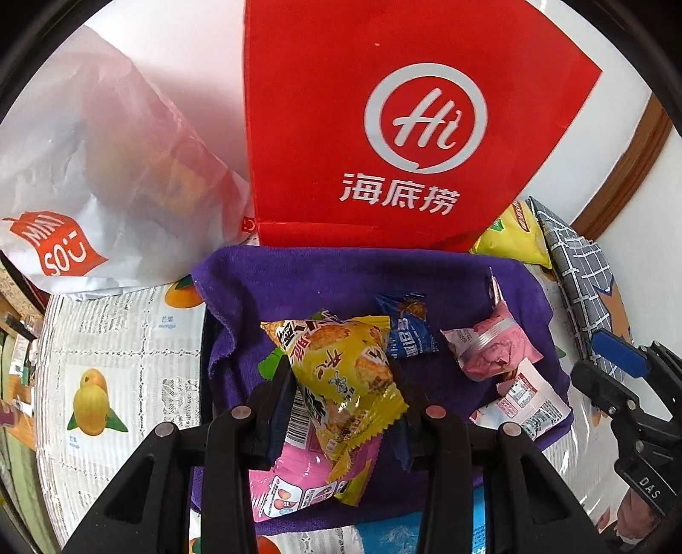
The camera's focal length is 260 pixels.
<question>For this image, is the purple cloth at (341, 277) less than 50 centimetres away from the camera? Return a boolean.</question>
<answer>True</answer>
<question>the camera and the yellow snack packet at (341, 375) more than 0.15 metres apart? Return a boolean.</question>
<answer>False</answer>
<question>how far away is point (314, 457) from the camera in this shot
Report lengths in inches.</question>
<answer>4 inches</answer>
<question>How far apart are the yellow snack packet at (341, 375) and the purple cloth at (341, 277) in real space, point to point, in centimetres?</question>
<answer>15 centimetres</answer>
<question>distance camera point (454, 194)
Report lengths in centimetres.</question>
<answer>18 centimetres</answer>
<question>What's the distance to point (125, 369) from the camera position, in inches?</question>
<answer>7 inches</answer>
